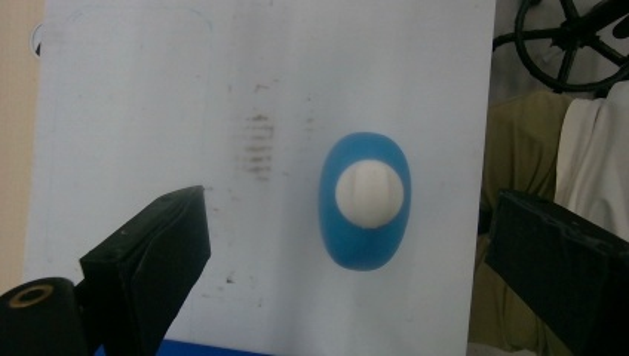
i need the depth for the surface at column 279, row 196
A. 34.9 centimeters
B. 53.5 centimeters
A
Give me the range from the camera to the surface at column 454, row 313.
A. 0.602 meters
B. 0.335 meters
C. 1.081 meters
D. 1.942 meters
B
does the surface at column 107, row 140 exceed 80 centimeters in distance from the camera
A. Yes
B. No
B
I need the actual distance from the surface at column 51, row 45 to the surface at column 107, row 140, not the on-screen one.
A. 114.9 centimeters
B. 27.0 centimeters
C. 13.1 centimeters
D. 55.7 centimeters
C
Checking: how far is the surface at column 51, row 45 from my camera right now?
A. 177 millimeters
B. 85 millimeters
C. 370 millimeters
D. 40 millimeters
C
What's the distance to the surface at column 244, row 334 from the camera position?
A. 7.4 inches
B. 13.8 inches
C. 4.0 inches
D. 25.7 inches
B
